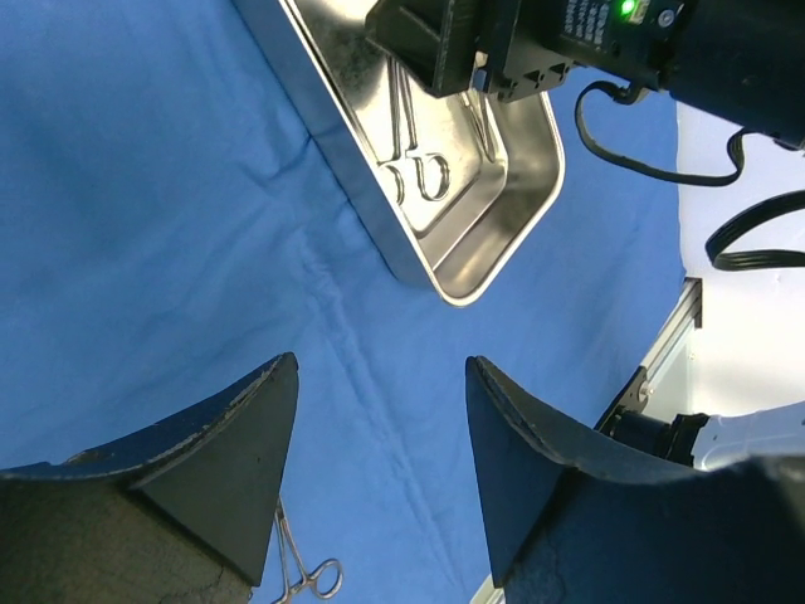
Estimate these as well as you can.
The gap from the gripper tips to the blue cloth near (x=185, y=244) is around 13.4 centimetres.
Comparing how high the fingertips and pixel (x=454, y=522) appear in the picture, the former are higher.
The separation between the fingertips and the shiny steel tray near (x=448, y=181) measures 22.4 centimetres.
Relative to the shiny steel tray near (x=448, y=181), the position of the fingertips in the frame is lower.
